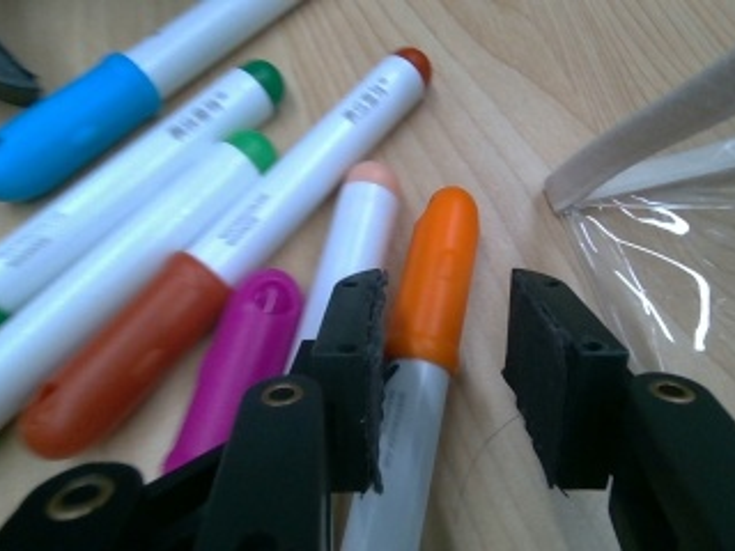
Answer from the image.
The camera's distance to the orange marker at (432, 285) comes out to 11.1 cm.
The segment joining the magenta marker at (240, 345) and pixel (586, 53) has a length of 14.8 cm.
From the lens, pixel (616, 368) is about 6.5 cm away.
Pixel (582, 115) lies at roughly 15.3 cm from the camera.
